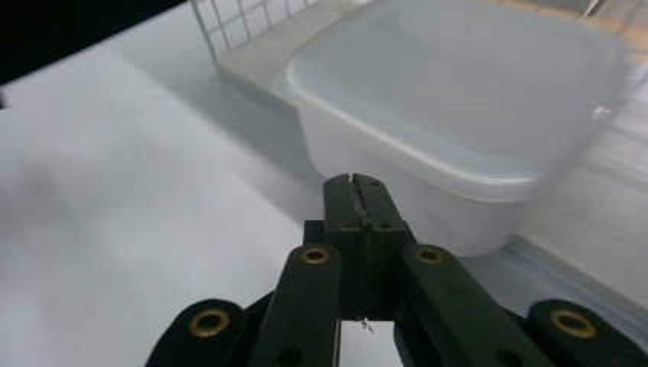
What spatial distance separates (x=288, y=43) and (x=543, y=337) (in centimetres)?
30.2

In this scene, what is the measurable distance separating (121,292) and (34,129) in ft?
0.664

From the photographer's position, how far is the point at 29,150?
0.269 metres

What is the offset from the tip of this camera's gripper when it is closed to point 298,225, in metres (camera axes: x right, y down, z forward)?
(-0.024, 0.019, 0.087)

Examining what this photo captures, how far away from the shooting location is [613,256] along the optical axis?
0.477 ft

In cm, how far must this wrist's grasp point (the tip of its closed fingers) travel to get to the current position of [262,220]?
10.4

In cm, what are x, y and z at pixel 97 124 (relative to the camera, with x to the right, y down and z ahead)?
(-19.3, -5.0, 28.1)

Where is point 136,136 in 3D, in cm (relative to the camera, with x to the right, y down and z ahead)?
(-15.0, -3.7, 26.6)

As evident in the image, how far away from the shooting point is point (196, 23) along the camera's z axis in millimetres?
377

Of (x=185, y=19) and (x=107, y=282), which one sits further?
(x=185, y=19)

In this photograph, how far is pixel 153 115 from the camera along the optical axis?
281 millimetres

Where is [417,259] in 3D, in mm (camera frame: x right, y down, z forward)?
(20, 16, 70)

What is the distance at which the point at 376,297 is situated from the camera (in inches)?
3.04

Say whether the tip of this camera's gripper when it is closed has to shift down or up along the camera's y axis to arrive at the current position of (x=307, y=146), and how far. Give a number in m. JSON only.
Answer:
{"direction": "up", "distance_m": 0.031}

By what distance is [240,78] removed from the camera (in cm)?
28.0

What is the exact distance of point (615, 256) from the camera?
5.72 inches

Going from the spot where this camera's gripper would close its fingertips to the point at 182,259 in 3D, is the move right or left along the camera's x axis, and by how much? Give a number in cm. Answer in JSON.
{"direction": "left", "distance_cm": 9.1}

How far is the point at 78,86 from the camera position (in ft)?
1.054

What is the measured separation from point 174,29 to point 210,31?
0.156ft

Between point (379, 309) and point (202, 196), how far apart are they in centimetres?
17.3

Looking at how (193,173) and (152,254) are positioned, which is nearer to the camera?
(152,254)

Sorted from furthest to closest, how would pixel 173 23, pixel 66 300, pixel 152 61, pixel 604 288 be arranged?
pixel 173 23 → pixel 152 61 → pixel 66 300 → pixel 604 288

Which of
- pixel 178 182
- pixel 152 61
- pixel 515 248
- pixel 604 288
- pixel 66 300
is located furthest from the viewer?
pixel 152 61

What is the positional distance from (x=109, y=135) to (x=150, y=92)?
57 mm

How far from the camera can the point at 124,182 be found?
0.774 feet

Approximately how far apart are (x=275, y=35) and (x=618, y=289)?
0.306 metres

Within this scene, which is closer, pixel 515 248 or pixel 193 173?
pixel 515 248
